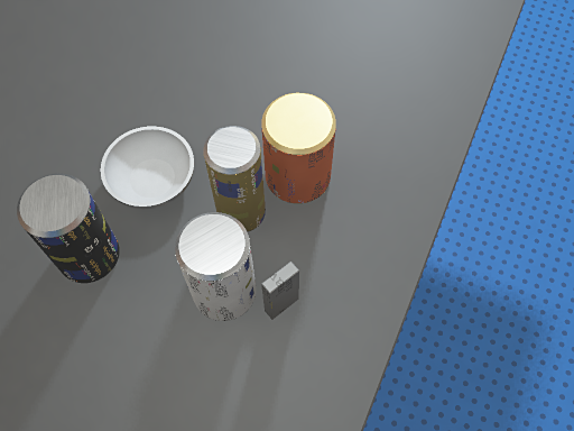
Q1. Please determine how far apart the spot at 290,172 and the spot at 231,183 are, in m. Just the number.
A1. 0.078

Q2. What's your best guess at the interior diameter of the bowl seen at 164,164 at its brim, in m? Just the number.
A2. 0.093

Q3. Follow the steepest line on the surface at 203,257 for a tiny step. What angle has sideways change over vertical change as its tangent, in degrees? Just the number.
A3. 90

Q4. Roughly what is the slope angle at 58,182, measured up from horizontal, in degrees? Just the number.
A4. 0

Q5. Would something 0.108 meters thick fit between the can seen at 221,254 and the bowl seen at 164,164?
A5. No.

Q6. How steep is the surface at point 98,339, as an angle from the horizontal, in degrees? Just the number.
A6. 0

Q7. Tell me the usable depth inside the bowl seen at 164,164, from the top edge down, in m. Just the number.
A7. 0.028

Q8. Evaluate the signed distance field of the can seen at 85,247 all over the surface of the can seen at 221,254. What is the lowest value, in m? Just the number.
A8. 0.087

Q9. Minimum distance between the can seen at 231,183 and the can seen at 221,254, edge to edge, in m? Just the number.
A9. 0.034

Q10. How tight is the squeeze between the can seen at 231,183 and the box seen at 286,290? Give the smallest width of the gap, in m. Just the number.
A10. 0.080

